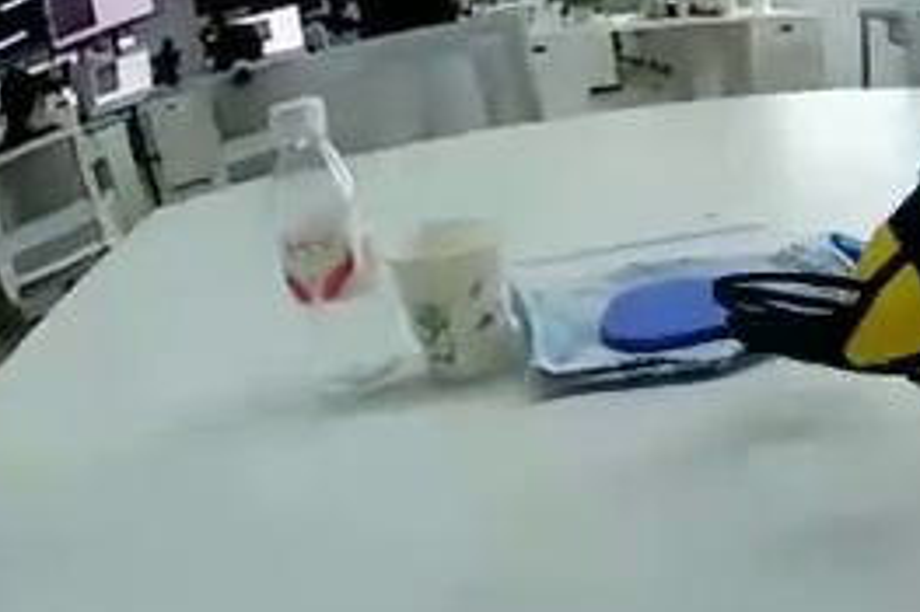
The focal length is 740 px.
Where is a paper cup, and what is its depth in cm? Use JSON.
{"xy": [449, 278], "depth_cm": 39.4}
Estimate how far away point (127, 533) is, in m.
0.347
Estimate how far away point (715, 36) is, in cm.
331.7
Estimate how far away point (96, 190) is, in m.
2.352
